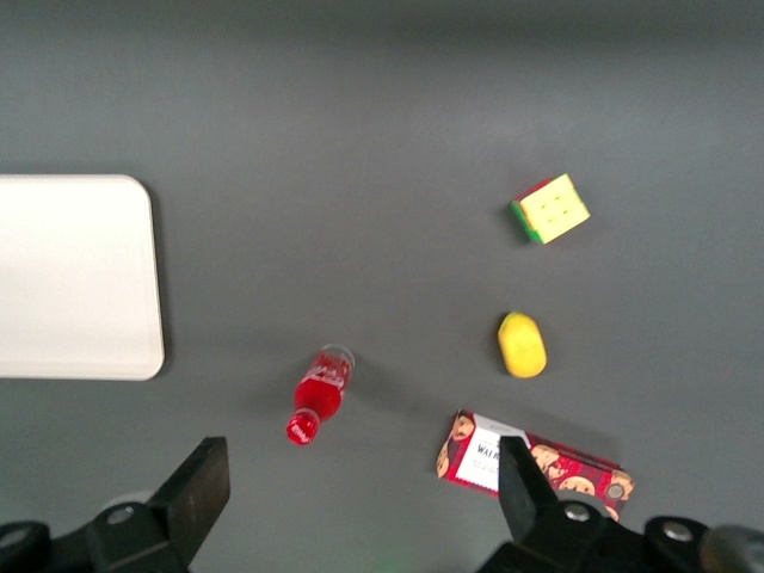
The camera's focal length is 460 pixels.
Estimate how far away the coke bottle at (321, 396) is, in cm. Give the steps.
Real size ≈ 4.9 cm
Endpoints: (300, 382), (338, 407)
Size in pixels = √((338 - 300)² + (407 - 382)²) = 45 px
Depth = focal length · real size / size in pixels = 460 · 4.9 / 45 = 50.1 cm
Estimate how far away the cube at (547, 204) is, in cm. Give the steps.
Real size ≈ 6.1 cm
Endpoints: (537, 186), (564, 232)
Size in pixels = √((564 - 537)² + (232 - 186)²) = 53 px
Depth = focal length · real size / size in pixels = 460 · 6.1 / 53 = 52.9 cm
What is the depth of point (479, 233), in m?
0.576
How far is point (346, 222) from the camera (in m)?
0.580
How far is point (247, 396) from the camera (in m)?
0.627
